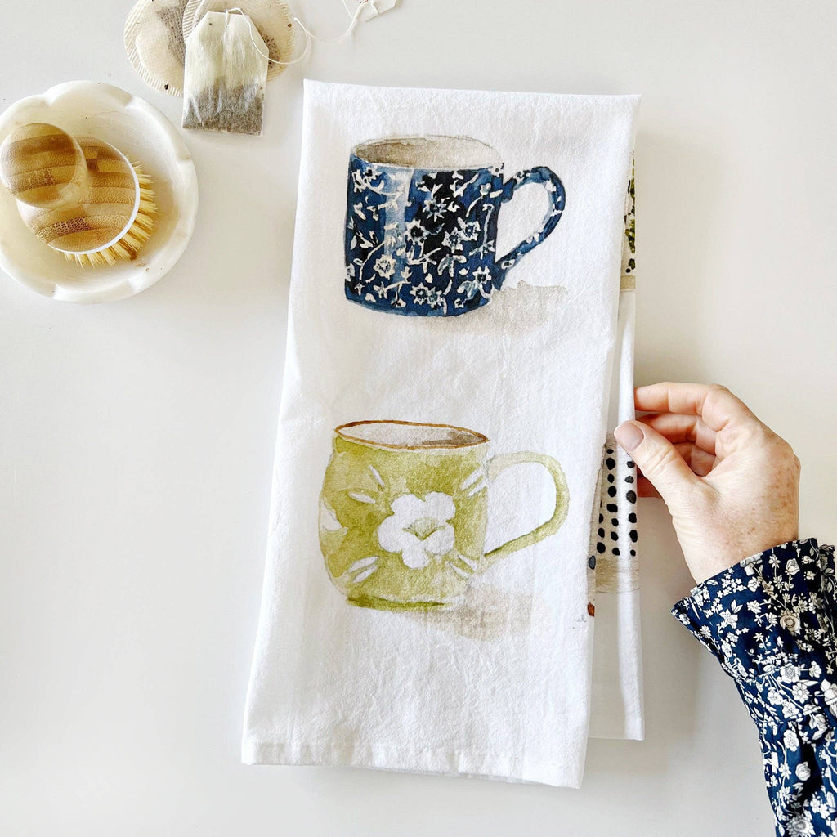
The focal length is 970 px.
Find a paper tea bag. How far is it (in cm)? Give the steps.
Location: (224, 74)
Edge pixels: (223, 130), (225, 11)
Span in the image = sqrt((225 - 223)^2 + (130 - 11)^2) = 119 px
Actual span ≈ 6.4 cm
Distance = focal length * actual span / span in the image = 970 * 6.4 / 119 = 52.2 cm
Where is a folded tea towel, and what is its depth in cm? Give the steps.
Location: (443, 433)
Edge pixels: (408, 770), (473, 92)
Span in the image = sqrt((473 - 408)^2 + (770 - 92)^2) = 681 px
Actual span ≈ 36.2 cm
Distance = focal length * actual span / span in the image = 970 * 36.2 / 681 = 51.6 cm
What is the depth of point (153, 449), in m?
0.540
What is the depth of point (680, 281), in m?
0.547
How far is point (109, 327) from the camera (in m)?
0.541
